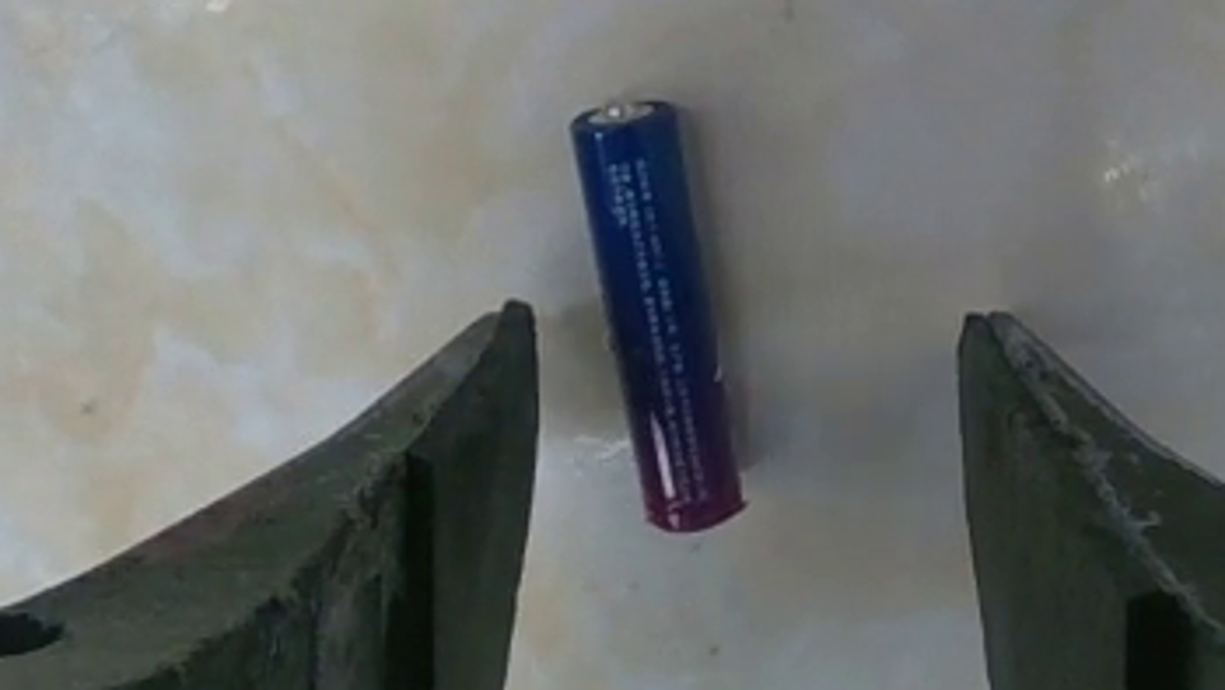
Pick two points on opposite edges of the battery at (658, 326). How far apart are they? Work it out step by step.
True size: about 4.4 cm
Endpoints: (622, 102), (692, 530)
Size in the image = sqrt((692 - 622)^2 + (530 - 102)^2) = 434 px
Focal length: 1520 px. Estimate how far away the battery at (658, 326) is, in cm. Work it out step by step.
Depth = focal length * true size / size in the image = 1520 * 4.4 / 434 = 15.4 cm
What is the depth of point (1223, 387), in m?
0.156
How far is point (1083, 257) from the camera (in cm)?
15.3
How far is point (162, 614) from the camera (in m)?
0.077
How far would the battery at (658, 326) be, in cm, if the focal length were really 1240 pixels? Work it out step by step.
Depth = focal length * true size / size in the image = 1240 * 4.4 / 434 = 12.6 cm
